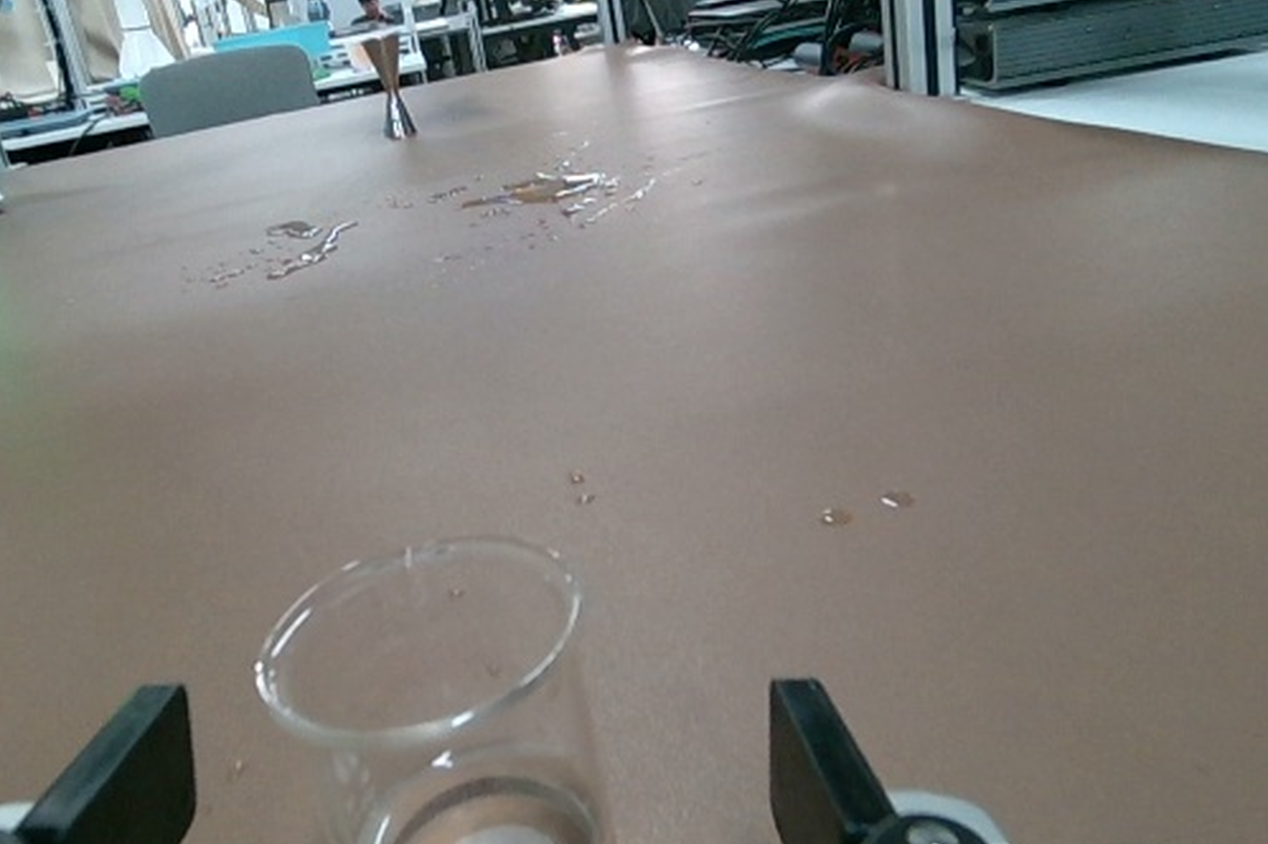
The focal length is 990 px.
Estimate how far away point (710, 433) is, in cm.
32.3
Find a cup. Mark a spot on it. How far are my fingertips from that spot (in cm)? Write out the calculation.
Where the fingertips would meet: at (485, 692), depth ≈ 16.4 cm
Cup: at (423, 667), depth ≈ 23.4 cm
Forward = object depth - fingertip depth = 23.4 - 16.4 = 7.0 cm
Right of the fingertips ≈ -1.9 cm
Down from the fingertips ≈ 2.0 cm
Total distance = √(forward² + right² + down²) = √(7.0² + (-1.9)² + 2.0²) = 7.5 cm
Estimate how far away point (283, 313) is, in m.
0.548
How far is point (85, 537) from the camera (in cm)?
33.2
